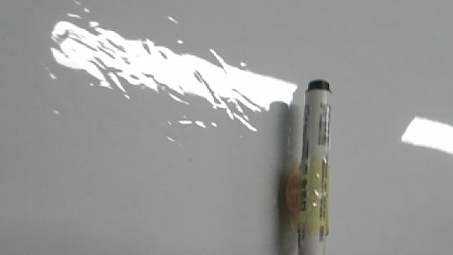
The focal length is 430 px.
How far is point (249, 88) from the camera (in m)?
0.26
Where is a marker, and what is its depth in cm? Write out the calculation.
Location: (314, 167)
Opposite edges: (301, 190), (327, 190)
Apparent span = 327 - 301 = 26 px
True span ≈ 1.5 cm
Distance = focal length × true span / apparent span = 430 × 1.5 / 26 = 24.8 cm
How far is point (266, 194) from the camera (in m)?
0.25
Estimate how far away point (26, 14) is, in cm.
19.7
